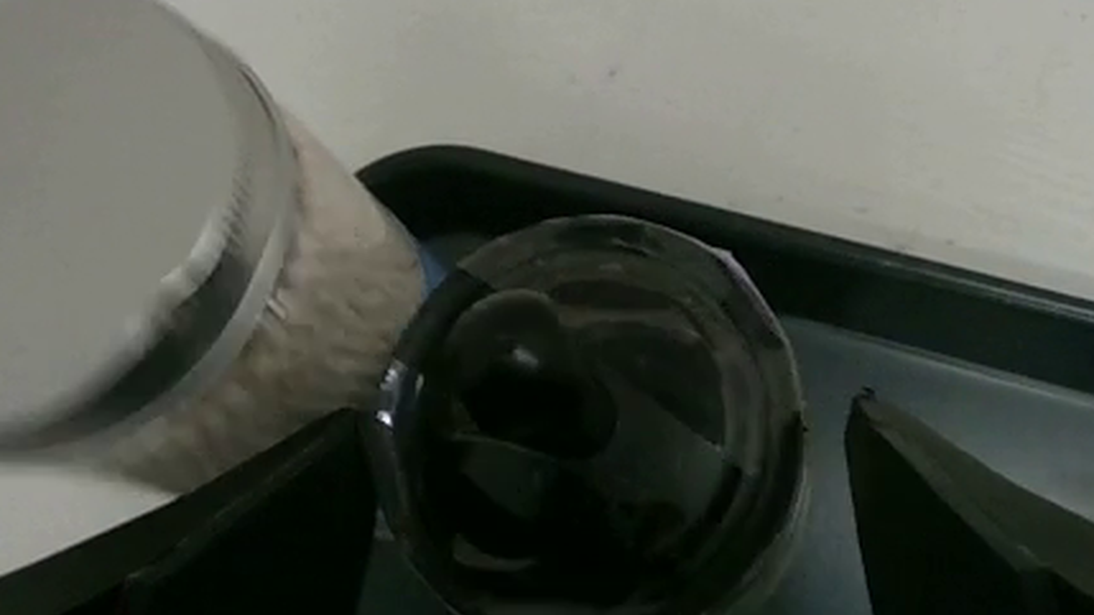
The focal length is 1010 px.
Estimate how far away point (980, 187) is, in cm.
25.8
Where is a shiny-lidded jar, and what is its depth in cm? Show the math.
Position in the image: (98, 261)
Opposite edges: (84, 465), (157, 4)
Size in pixels = √((157 - 84)² + (465 - 4)²) = 467 px
Actual size ≈ 5.5 cm
Depth = focal length · actual size / size in pixels = 1010 · 5.5 / 467 = 11.9 cm
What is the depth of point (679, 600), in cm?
13.2
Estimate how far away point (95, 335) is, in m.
0.107
